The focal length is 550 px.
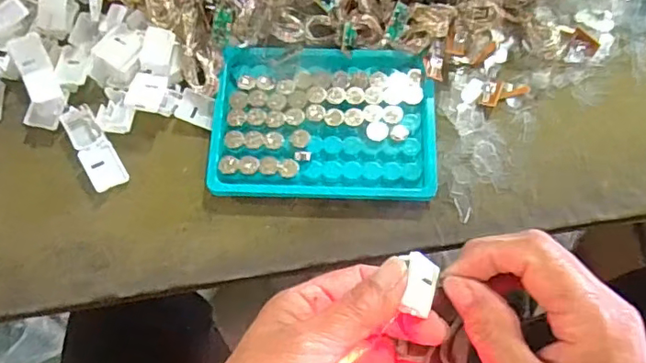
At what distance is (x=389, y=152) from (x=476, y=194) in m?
0.056

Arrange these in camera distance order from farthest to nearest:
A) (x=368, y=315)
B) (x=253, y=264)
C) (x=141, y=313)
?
(x=141, y=313)
(x=253, y=264)
(x=368, y=315)

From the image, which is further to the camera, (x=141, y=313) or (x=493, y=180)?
(x=141, y=313)

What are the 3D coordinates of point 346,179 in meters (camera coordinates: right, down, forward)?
(0.014, -0.001, 0.318)

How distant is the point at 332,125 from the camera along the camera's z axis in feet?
1.064

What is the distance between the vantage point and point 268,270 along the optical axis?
31.3 centimetres

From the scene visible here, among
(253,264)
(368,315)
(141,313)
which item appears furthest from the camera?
(141,313)

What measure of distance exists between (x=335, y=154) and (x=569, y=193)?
0.137m

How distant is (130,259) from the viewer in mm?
306

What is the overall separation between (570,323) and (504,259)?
0.035 metres

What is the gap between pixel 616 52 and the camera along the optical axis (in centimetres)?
34.8

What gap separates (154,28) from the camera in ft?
1.077

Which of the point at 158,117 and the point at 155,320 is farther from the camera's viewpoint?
the point at 155,320

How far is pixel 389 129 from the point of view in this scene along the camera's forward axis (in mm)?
322

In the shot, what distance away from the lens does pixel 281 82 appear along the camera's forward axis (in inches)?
13.06

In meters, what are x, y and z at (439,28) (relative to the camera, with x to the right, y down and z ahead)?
(0.069, -0.091, 0.329)

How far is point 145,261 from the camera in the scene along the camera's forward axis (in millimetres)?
306

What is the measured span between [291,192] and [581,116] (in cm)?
18.3

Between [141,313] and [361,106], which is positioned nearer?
[361,106]

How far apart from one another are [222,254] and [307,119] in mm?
92

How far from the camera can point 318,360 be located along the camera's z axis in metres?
0.233

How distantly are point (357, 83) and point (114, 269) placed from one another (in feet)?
0.574

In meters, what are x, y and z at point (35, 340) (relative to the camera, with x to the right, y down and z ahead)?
(-0.403, 0.223, 0.775)
